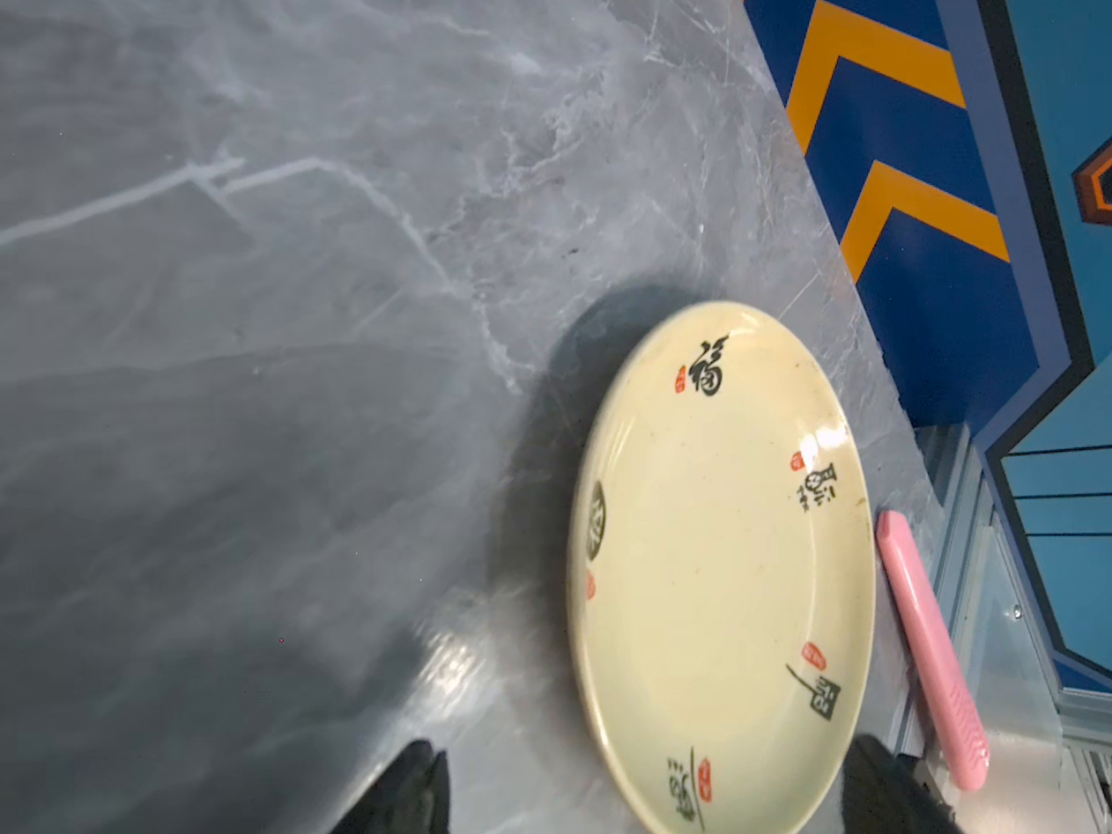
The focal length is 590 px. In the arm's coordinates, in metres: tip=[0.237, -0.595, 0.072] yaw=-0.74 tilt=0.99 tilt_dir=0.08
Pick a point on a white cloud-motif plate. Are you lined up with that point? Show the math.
White cloud-motif plate: at (722, 578)
Spot straight below the gripper: (470, 721)
Gap right in the image ≈ 0.086 m
Gap up in the image ≈ 0.026 m
Image right, in the arm's axes = (cos(yaw), sin(yaw)) = (cos(-0.74), sin(-0.74)) = (0.738, -0.674)
Image up, in the arm's axes = (-sin(yaw), cos(yaw)) = (0.674, 0.738)
Move = gap right * image right + gap up * image up = 0.086 * (0.738, -0.674) + 0.026 * (0.674, 0.738) = (0.081, -0.039) m
New position = tip + move = (0.237, -0.595) + (0.081, -0.039) = (0.318, -0.634) m
Distance to move = sqrt(0.081^2 + (-0.039)^2) = 0.090 m
Lined up (within 0.02 m)? 0.090 >= 0.02, so no
